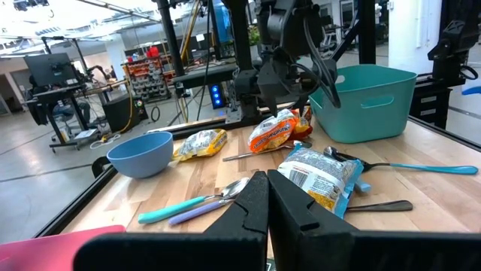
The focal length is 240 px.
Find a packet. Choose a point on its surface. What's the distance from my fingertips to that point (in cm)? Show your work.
Where the fingertips would meet: at (265, 180), depth ≈ 11.0 cm
Packet: at (203, 144), depth ≈ 57.5 cm
Ahead = object depth - fingertip depth = 57.5 - 11.0 = 46.5 cm
Right of the fingertips ≈ -10.3 cm
Down from the fingertips ≈ -0.4 cm
Distance = √(ahead² + right² + down²) = √(46.5² + (-10.3)² + (-0.4)²) = 47.6 cm
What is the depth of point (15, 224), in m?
1.826
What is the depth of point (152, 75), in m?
4.597
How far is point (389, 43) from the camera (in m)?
3.324
